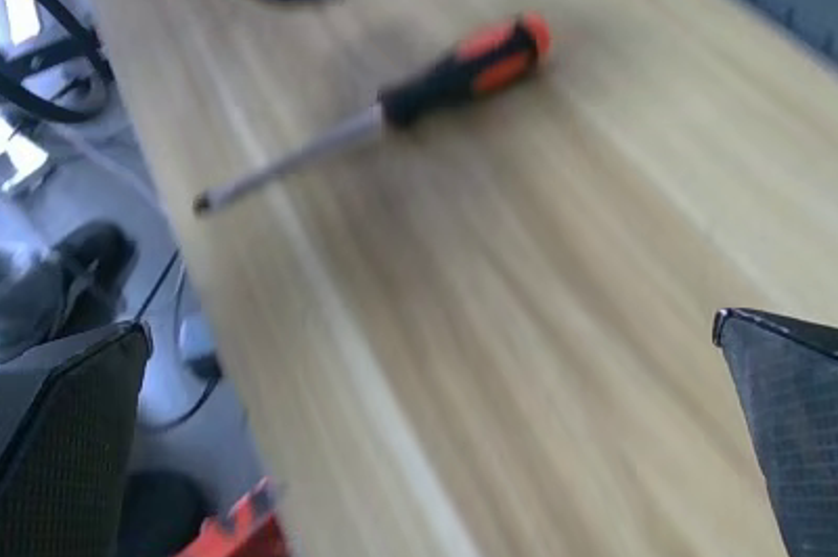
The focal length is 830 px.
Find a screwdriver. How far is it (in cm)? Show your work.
Location: (501, 53)
Edges: (192, 208), (548, 30)
Apparent size = √((548 - 192)² + (208 - 30)²) = 398 px
Real size ≈ 18.2 cm
Depth = focal length · real size / apparent size = 830 · 18.2 / 398 = 38.0 cm
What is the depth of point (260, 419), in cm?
30.3
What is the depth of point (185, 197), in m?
0.38
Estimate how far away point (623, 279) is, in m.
0.31
